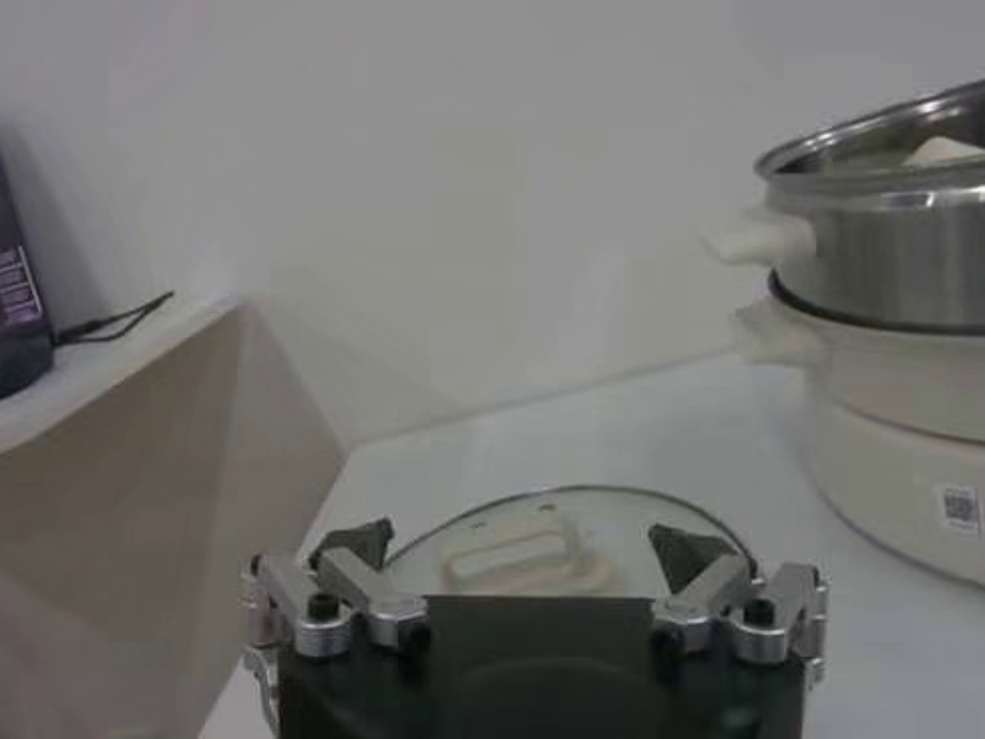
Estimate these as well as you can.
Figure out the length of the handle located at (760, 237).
0.06 metres.
